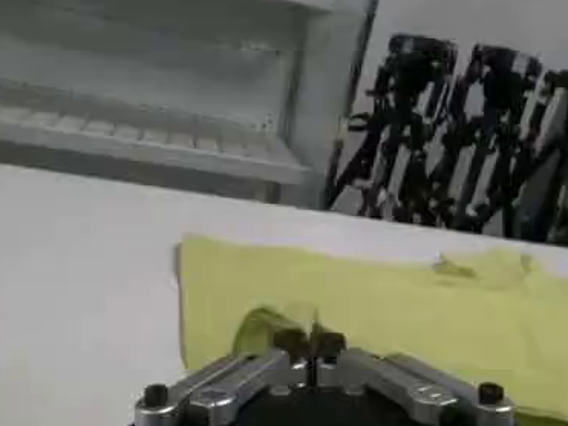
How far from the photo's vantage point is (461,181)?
4.413 ft

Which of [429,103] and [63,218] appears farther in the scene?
[429,103]

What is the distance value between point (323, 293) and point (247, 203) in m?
0.221

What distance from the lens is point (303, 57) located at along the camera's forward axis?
1.276 m

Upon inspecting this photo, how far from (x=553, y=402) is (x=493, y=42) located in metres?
1.650

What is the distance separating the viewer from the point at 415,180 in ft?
3.808

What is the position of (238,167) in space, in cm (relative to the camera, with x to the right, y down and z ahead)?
(-9.7, -9.4, 105.4)

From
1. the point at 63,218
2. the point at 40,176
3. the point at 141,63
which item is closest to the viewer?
the point at 63,218

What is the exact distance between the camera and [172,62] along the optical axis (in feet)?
4.330

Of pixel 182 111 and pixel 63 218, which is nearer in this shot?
pixel 63 218

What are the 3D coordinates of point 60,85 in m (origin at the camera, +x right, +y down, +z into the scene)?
(-0.574, -0.328, 1.284)

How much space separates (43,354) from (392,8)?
156.7cm

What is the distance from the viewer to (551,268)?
2.052ft

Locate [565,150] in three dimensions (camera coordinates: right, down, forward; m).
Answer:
(0.781, -0.172, 1.408)

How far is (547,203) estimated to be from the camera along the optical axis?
1.431 meters

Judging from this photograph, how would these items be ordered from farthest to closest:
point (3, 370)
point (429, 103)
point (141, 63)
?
point (141, 63)
point (429, 103)
point (3, 370)

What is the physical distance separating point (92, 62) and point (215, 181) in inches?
17.11

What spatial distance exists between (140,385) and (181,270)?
0.450 feet

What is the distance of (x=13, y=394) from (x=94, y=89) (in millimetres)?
1189

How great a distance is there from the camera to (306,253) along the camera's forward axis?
478 mm

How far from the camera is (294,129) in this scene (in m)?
1.266

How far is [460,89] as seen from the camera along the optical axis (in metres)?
1.255

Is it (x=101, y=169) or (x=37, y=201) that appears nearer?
(x=37, y=201)
